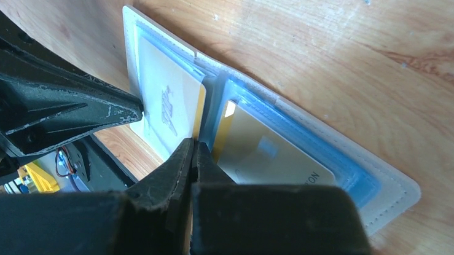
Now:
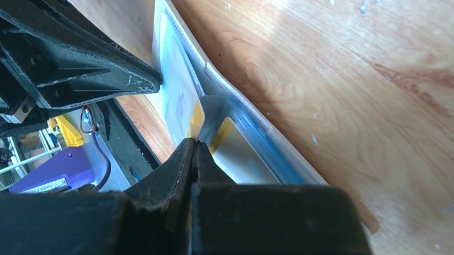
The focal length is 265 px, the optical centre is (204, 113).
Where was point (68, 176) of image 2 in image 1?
hidden
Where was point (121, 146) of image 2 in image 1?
[105, 185]
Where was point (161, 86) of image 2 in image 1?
[144, 113]
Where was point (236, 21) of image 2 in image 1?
[226, 31]
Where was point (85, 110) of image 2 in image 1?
[59, 152]
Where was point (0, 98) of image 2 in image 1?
out of view
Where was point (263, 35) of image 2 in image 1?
[258, 42]
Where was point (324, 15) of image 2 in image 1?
[324, 11]
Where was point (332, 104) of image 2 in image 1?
[344, 101]
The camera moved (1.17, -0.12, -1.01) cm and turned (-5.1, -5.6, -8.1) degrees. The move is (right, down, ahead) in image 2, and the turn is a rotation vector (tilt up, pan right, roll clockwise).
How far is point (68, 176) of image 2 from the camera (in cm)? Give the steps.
Match in image 1: hidden, so can't triangulate
Depth ≈ 72.1 cm
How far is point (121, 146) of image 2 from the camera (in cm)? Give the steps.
Match in image 1: (105, 185)
Lens distortion: small
Corrected for the turn = (105, 185) rotated by (5.1, 5.6, 8.1) degrees = (128, 146)
Disparity in x = 128 - 121 = 7 px, too small to triangulate
Depth ≈ 37.6 cm
